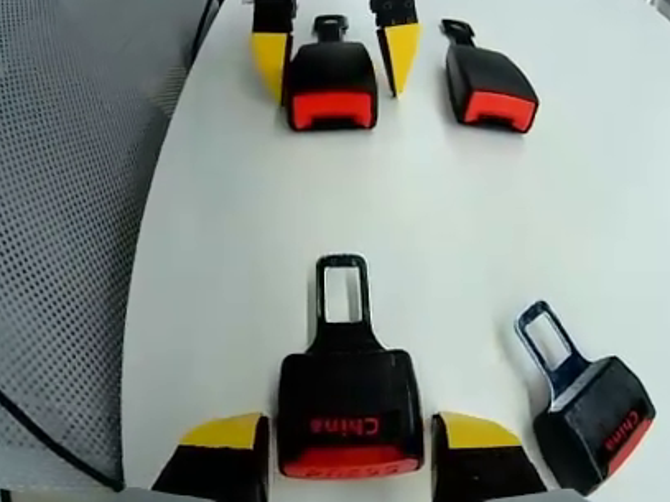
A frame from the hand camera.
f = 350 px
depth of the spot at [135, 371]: 5.3 inches
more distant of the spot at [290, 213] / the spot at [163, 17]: the spot at [163, 17]
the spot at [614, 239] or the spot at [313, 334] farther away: the spot at [614, 239]
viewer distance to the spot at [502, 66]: 7.6 inches
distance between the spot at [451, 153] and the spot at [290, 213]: 4.0 inches
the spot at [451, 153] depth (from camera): 7.7 inches
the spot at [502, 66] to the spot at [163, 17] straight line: 11.0 inches
